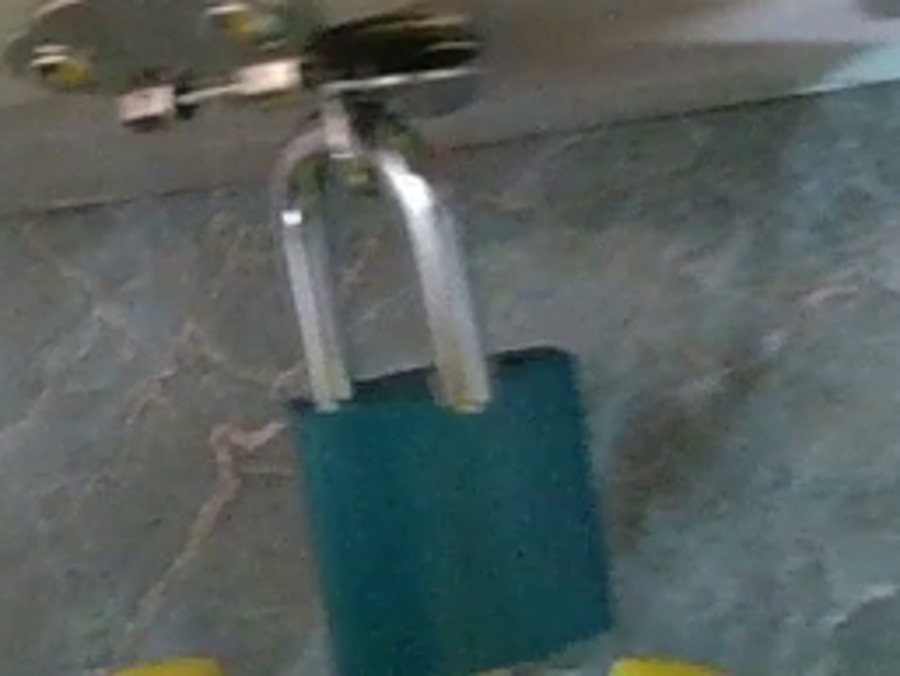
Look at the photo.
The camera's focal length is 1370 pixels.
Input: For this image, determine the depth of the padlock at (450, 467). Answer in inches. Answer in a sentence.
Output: From where the picture was taken, the padlock at (450, 467) is about 4.3 inches away.
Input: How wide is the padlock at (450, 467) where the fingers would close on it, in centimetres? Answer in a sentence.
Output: Edge to edge, the padlock at (450, 467) spans 2.4 centimetres.
